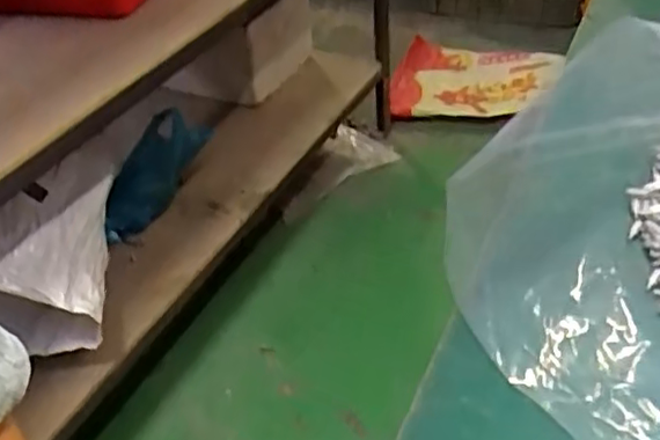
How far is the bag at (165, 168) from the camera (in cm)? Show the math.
Edge pixels: (184, 120), (109, 245)
Real size ≈ 26.7 cm
Size in the image = √((184 - 109)² + (245 - 120)²) = 146 px
Focal length ≈ 720 px
Distance = focal length × real size / size in the image = 720 × 26.7 / 146 = 131.7 cm
